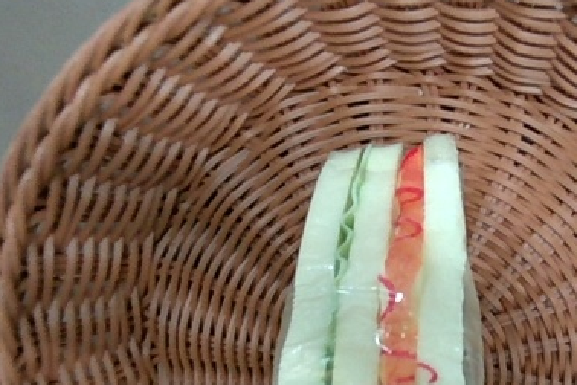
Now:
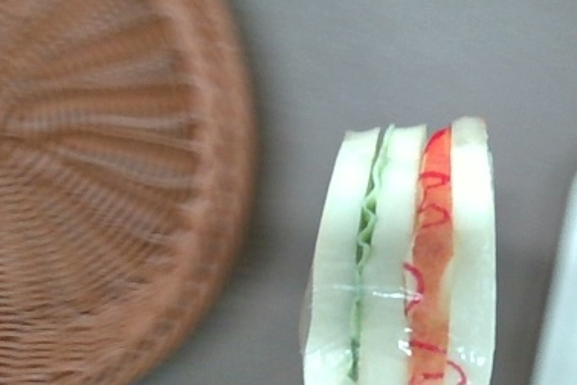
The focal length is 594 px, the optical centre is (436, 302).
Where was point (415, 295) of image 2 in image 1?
moved
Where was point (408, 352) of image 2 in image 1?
moved
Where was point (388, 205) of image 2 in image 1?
moved
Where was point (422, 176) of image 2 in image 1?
moved
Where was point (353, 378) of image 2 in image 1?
moved
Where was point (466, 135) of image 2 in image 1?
moved
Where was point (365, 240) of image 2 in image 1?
moved
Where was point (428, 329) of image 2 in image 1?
moved
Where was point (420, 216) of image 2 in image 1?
moved
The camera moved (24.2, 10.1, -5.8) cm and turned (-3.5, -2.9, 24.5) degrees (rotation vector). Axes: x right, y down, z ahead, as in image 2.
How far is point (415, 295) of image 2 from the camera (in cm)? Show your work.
In image 1: it moved, so can't triangulate
Depth ~ 14.2 cm
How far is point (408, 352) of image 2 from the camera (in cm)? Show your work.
In image 1: it moved, so can't triangulate
Depth ~ 13.9 cm
